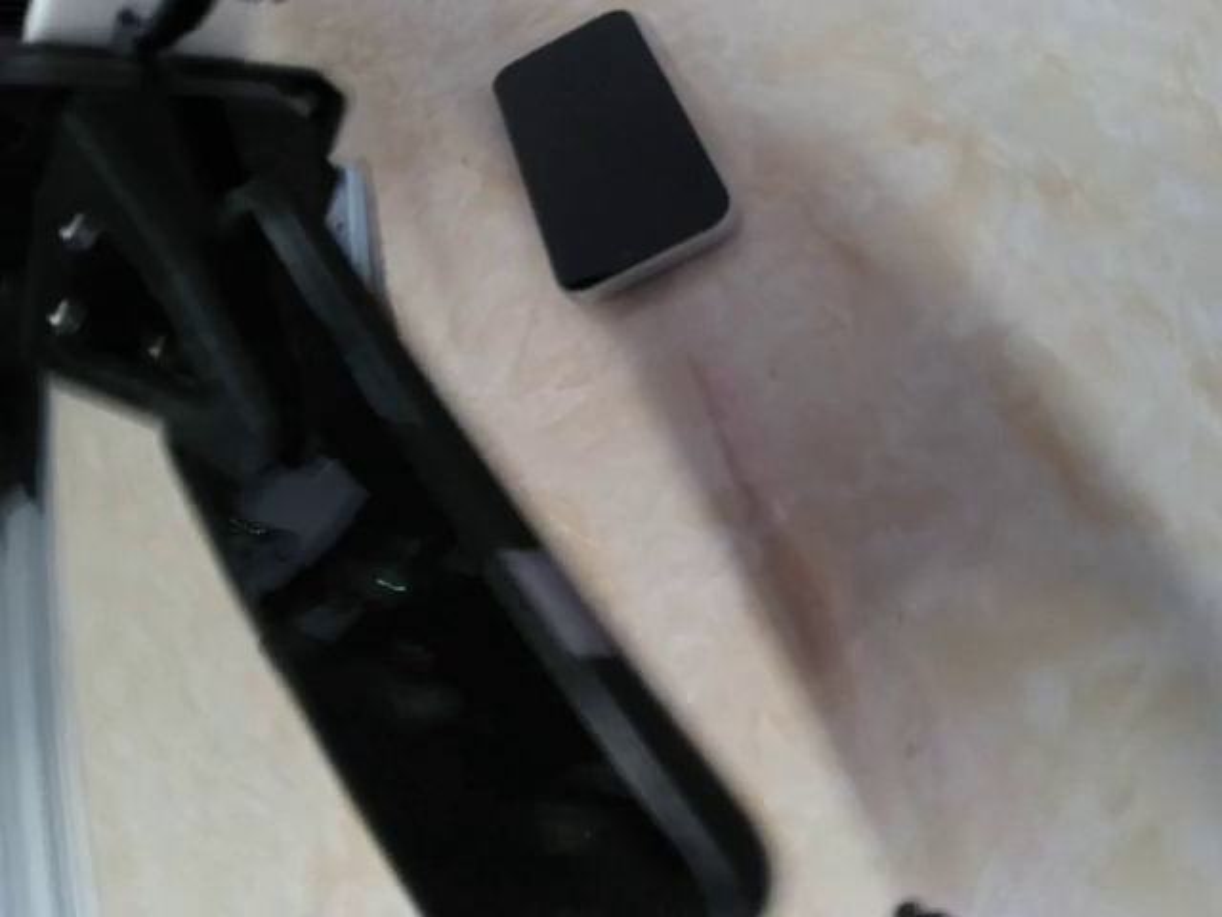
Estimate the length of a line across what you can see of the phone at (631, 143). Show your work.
Real size ≈ 6.8 cm
Edges: (529, 194), (687, 116)
Size in pixels = sqrt((687 - 529)^2 + (194 - 116)^2) = 176 px
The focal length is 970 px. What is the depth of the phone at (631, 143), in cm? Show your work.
Depth = focal length * real size / size in pixels = 970 * 6.8 / 176 = 37.5 cm
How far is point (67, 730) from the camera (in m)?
0.372
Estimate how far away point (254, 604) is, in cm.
18.2
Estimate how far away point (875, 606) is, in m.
0.270
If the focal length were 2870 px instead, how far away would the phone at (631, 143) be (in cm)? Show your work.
Depth = focal length * real size / size in pixels = 2870 * 6.8 / 176 = 110.9 cm
